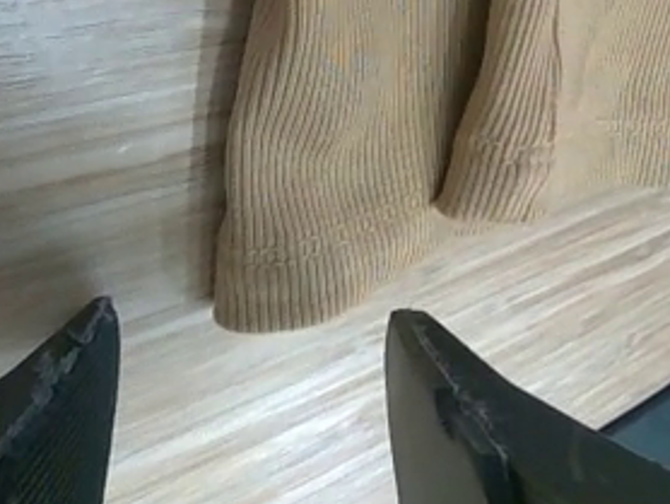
distance from camera to the surface at (630, 406) = 316 millimetres
the surface at (251, 456) depth (from camera) = 192 millimetres
depth at the surface at (447, 112) = 186 millimetres
measured distance the surface at (283, 425) to the surface at (447, 112) = 71 millimetres
distance the surface at (309, 502) to the surface at (251, 456) = 27 millimetres
